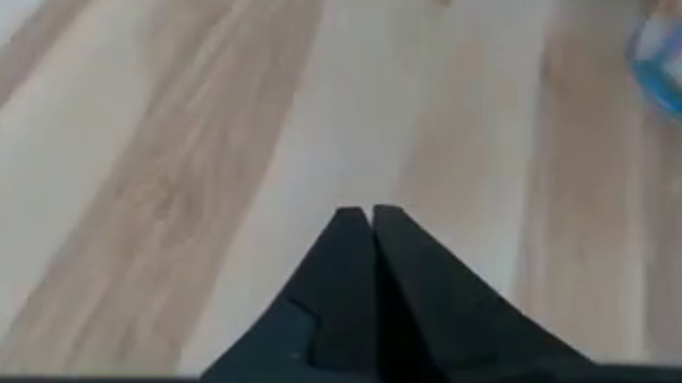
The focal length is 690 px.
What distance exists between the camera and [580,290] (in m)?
0.218

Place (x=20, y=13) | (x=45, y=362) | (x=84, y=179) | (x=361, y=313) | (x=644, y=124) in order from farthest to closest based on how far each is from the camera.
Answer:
(x=644, y=124) > (x=20, y=13) > (x=84, y=179) > (x=45, y=362) > (x=361, y=313)

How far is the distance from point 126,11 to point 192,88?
0.043 m

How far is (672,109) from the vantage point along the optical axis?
0.272m

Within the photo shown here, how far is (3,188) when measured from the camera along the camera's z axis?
7.59 inches

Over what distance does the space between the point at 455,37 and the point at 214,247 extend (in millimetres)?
132

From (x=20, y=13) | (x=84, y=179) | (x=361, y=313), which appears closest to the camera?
(x=361, y=313)

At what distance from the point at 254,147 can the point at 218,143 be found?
1.2 centimetres

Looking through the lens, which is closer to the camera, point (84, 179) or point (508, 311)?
point (508, 311)

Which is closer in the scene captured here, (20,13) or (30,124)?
(30,124)

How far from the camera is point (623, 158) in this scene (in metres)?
0.253

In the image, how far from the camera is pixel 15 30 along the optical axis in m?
0.225

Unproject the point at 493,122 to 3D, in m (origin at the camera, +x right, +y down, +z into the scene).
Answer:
(0.054, -0.025, 0.249)

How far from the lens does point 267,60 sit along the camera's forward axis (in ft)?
0.794

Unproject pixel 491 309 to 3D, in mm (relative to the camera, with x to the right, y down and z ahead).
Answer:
(15, 12, 74)

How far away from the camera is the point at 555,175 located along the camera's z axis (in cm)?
24.1

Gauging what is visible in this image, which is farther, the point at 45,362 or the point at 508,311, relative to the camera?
the point at 45,362

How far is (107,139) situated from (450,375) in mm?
170

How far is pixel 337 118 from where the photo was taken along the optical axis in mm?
234

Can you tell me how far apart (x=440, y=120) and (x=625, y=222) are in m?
0.069

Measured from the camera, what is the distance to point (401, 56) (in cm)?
25.7

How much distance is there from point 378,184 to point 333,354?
16.1cm

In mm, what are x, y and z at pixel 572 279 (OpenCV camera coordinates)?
(70, 26, 219)
